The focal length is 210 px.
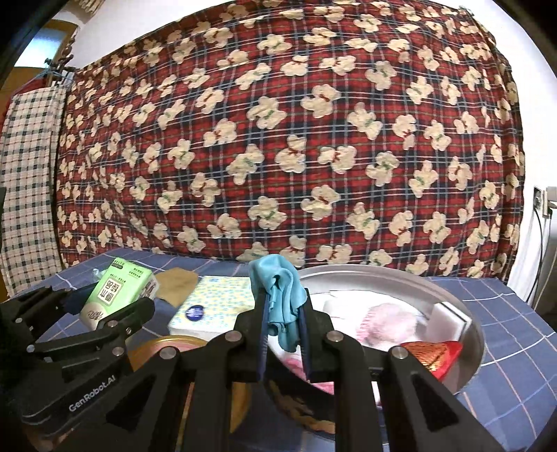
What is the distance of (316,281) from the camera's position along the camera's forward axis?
1.082 ft

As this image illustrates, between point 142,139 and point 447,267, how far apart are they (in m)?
0.838

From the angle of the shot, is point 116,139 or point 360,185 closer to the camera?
point 360,185

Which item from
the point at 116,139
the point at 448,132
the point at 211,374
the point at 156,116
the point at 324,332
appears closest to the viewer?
the point at 211,374

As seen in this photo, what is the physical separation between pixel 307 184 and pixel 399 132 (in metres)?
0.230

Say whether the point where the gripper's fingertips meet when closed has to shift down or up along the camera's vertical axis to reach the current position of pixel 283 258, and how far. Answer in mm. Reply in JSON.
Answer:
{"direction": "up", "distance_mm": 25}

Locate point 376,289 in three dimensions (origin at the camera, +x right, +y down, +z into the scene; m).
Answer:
(0.161, 0.084, 0.330)

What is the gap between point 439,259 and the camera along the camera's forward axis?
0.408 meters

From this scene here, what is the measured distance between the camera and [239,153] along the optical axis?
401 millimetres

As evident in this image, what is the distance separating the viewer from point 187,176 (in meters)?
0.429

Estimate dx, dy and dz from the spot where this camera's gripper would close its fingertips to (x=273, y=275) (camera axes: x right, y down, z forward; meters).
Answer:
(-0.005, -0.018, -0.018)

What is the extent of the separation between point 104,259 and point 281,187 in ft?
1.714

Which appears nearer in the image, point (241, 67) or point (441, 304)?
point (441, 304)

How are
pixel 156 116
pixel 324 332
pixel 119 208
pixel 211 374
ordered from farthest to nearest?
pixel 119 208
pixel 156 116
pixel 324 332
pixel 211 374

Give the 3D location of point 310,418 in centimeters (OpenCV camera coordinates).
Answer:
(2.2, 13.6, 11.8)

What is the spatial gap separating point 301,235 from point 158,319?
31.6cm

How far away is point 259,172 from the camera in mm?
411

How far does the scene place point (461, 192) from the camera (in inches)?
13.88

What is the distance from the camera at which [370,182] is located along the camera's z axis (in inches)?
15.45

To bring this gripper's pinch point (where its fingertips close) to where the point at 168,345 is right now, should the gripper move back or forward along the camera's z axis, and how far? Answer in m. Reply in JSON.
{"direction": "forward", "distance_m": 0.028}

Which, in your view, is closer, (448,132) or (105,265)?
(448,132)

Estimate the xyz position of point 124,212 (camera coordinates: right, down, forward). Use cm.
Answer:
(-46.8, -8.0, 51.1)

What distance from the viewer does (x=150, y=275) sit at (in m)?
0.141

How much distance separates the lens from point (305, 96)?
0.349 m

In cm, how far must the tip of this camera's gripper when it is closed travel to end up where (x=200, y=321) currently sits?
12.0

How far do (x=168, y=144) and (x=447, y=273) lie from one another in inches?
29.57

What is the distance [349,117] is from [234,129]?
23.2cm
